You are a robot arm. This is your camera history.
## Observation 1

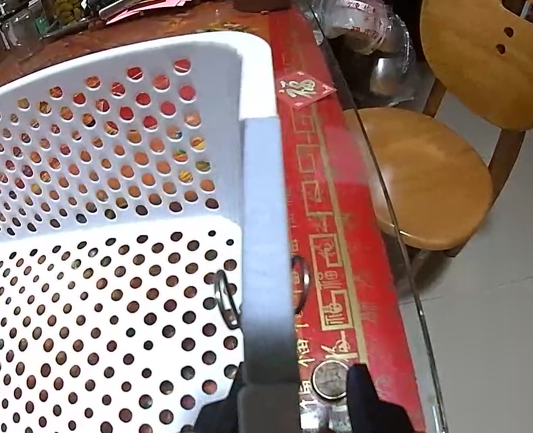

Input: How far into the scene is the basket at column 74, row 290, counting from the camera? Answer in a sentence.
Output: That's 19.9 cm.
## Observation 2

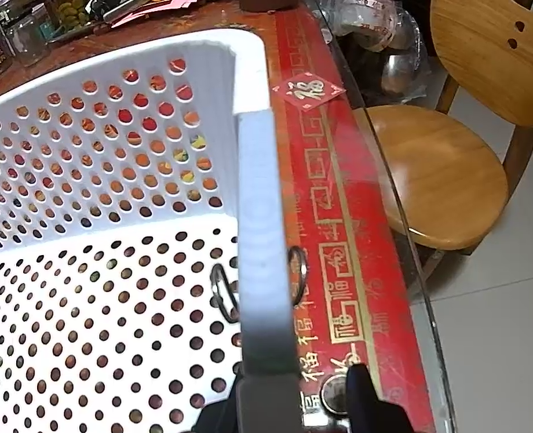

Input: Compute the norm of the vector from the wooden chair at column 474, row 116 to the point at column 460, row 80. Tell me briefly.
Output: roughly 85.0 cm
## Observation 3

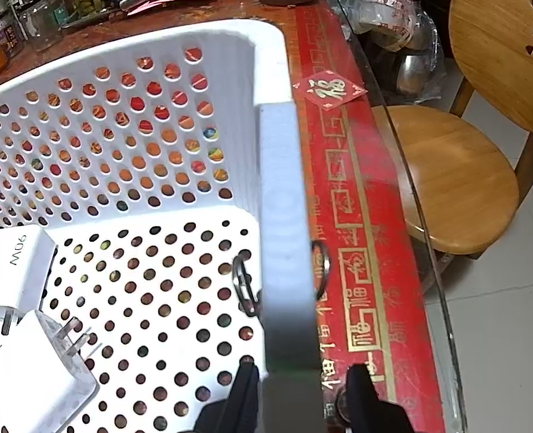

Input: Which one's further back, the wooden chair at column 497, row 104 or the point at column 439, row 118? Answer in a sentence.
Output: It would be the point at column 439, row 118.
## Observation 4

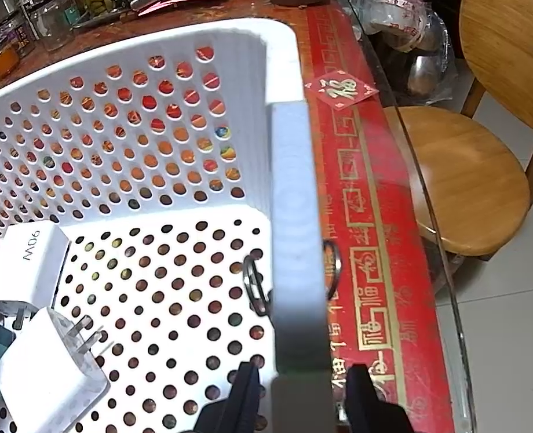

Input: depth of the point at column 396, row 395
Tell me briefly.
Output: Looks like 15.7 cm.
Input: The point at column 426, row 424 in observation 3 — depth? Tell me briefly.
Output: 14.7 cm from the camera.
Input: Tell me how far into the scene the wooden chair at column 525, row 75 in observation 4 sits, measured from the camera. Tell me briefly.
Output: Roughly 59.0 cm from the viewpoint.
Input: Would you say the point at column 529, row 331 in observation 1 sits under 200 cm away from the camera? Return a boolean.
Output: true
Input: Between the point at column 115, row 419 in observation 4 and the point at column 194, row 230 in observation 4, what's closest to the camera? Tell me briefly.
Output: The point at column 115, row 419 in observation 4.
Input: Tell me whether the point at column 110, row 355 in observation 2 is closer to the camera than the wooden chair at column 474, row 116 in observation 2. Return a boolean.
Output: true
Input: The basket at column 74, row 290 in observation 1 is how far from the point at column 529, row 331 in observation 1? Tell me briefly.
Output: Estimated: 124.4 cm.
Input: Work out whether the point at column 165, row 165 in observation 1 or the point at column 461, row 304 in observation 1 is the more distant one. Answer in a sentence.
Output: My answer is the point at column 461, row 304 in observation 1.
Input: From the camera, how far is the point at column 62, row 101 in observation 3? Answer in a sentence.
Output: I'd estimate 16.5 cm.
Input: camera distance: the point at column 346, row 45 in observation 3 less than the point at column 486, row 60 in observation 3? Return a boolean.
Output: true
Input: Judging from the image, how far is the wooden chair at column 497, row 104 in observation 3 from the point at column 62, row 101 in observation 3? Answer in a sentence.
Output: They're about 84.8 cm apart.
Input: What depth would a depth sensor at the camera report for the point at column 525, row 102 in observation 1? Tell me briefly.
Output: Maybe 58.5 cm.
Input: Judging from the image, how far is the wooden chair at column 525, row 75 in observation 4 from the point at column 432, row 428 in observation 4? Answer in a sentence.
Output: They're about 78.6 cm apart.
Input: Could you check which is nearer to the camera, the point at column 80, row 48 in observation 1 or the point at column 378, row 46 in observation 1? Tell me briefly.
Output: Closer: the point at column 80, row 48 in observation 1
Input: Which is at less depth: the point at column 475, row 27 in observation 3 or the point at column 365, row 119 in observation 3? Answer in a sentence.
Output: Pretty sure it's the point at column 365, row 119 in observation 3.
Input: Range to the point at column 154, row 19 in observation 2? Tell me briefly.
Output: About 50.9 cm from the camera.
